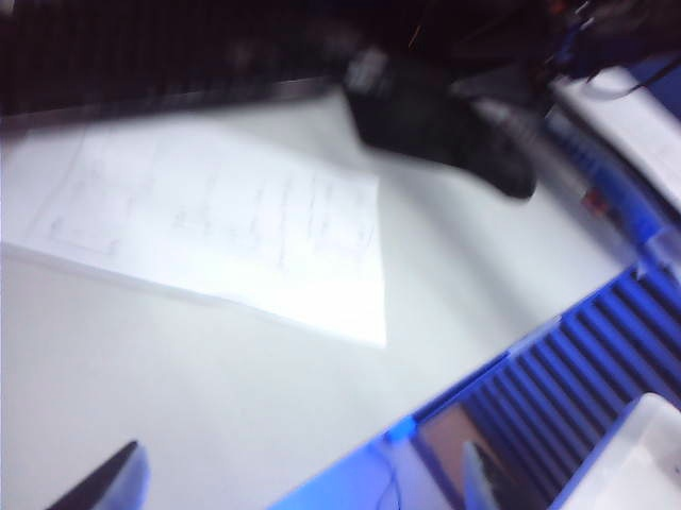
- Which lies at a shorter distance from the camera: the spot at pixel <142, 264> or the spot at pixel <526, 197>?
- The spot at pixel <142, 264>.
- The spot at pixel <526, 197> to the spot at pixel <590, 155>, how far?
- 13.8 cm.
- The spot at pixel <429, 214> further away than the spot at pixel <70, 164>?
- Yes.
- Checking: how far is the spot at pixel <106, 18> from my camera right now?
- 43.3 cm.
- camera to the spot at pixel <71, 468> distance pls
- 23.9 cm.
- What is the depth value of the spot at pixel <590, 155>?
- 69.4 cm.
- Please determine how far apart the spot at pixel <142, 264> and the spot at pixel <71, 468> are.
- 13.6 cm.
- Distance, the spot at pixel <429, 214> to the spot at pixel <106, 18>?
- 35.9 cm.
